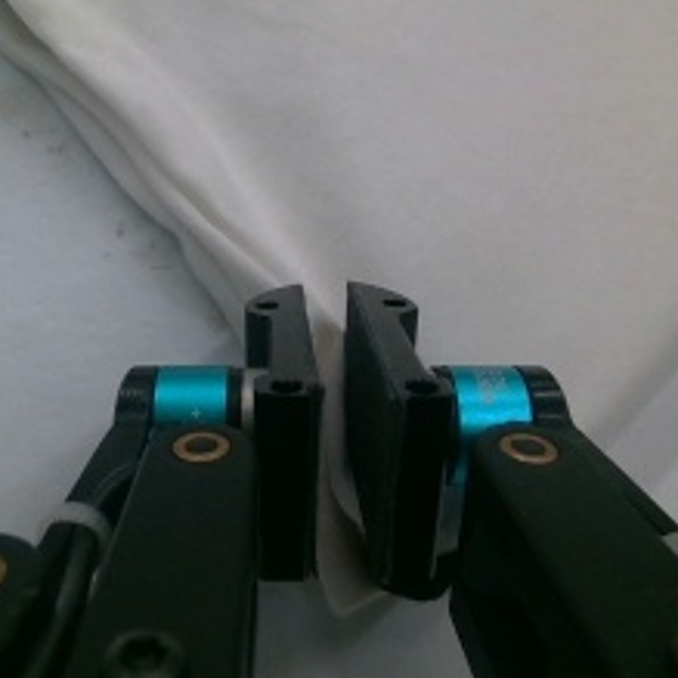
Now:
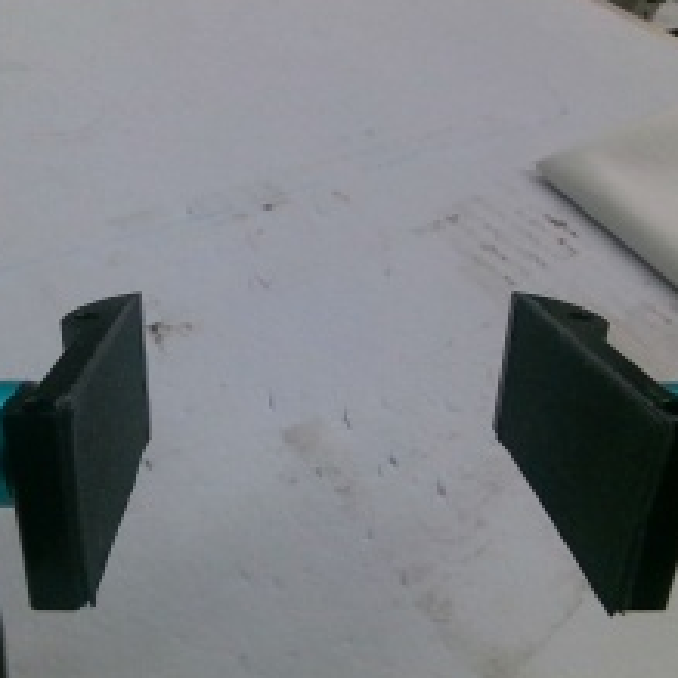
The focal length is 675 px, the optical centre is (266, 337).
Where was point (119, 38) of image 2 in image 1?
out of view
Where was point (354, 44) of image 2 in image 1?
out of view
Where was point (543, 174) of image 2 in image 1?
out of view
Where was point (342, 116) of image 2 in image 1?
out of view
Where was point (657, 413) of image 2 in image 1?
on the gripper
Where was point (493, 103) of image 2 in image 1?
out of view
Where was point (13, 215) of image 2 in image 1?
out of view
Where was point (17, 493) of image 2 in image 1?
on the gripper
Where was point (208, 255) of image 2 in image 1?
out of view
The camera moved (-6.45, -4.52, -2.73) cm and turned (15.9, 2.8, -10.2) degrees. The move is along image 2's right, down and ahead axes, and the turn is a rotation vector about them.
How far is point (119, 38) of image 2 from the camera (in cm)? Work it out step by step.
Same point in image 1: out of view, so can't triangulate
Estimated depth ≈ 31.4 cm
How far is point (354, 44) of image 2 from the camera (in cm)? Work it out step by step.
Same point in image 1: out of view, so can't triangulate
Estimated depth ≈ 36.7 cm
